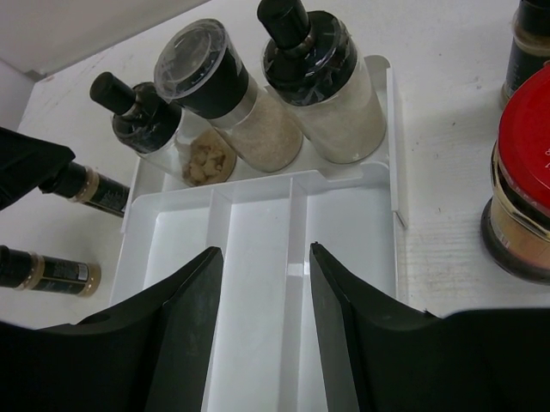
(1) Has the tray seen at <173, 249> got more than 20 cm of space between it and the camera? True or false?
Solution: True
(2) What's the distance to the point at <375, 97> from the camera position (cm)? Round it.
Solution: 25 cm
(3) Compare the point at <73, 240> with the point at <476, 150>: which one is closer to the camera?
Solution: The point at <476, 150>
